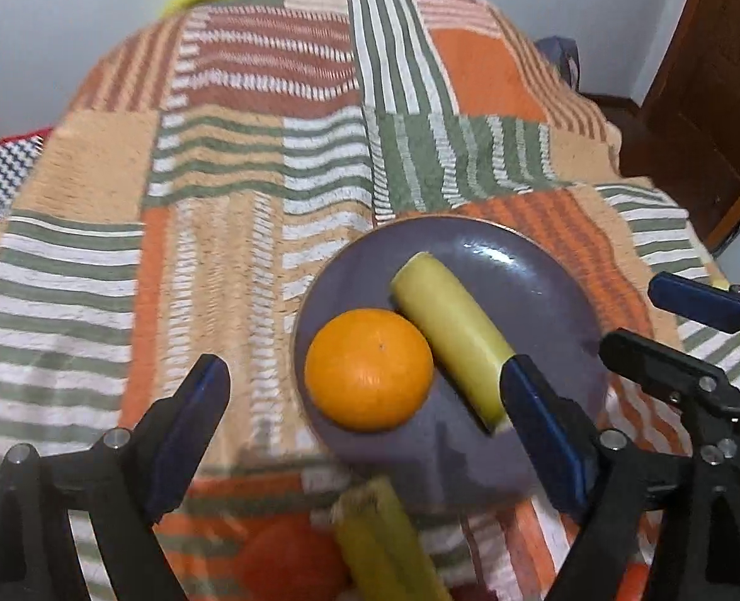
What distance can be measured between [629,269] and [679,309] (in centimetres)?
14.5

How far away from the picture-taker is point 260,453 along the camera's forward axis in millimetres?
192

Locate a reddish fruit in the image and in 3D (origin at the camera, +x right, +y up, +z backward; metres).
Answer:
(294,573), at (-0.031, -0.118, -0.132)

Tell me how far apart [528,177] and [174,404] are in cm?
38.3

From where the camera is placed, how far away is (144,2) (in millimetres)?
724

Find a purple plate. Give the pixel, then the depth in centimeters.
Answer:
(548,289), 24.2 centimeters

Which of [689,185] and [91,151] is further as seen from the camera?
[689,185]

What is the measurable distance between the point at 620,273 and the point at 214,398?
296 millimetres

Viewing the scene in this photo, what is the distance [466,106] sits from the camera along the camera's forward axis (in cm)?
36.1

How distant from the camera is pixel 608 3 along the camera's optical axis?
1.063 metres

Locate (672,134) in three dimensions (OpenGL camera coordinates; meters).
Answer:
(1.603, 0.810, -1.426)

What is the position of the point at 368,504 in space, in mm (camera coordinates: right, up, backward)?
(-1, -86, -147)

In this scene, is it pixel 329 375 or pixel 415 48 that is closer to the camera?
pixel 329 375

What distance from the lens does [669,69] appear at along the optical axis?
1267 mm

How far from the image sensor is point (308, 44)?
13.98 inches

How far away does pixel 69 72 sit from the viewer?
0.790 m

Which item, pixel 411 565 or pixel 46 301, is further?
pixel 46 301

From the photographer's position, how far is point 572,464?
0.232 ft

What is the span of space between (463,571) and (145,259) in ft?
0.923
